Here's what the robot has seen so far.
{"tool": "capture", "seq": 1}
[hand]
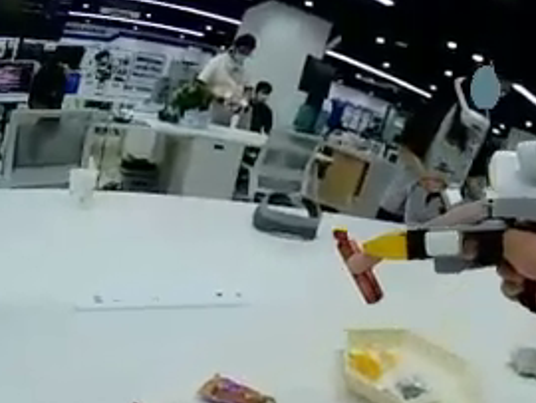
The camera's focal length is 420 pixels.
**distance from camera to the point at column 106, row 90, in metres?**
Approximately 5.74 m.

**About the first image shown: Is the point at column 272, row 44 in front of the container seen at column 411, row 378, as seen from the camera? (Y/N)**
N.

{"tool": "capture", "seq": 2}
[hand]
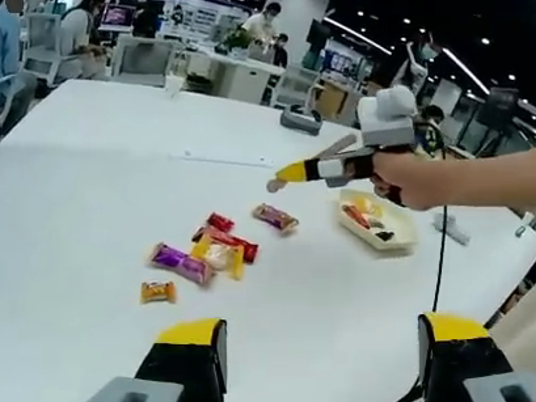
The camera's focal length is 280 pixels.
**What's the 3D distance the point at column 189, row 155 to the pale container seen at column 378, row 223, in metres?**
Roughly 0.46 m.

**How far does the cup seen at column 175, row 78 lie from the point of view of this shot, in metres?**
The cup seen at column 175, row 78 sits about 0.89 m away.

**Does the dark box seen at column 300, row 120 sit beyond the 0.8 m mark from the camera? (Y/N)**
Y.

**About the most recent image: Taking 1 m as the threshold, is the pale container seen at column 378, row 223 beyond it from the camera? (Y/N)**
N.

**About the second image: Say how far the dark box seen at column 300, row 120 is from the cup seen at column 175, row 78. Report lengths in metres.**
Approximately 0.51 m.

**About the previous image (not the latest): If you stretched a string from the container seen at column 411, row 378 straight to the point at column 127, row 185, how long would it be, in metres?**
About 3.47 m apart.

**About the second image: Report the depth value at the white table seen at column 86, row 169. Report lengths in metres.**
Depth: 0.44 m.

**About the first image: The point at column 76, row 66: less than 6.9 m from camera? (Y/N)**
Y.

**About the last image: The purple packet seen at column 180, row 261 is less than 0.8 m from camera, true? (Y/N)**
Y.

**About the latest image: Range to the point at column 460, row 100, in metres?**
Around 4.45 m.

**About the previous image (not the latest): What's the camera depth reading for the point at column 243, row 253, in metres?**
Approximately 0.86 m.

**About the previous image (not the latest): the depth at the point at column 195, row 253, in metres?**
I'd say 0.81 m.

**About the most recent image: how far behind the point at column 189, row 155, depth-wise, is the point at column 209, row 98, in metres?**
Just about 0.45 m.

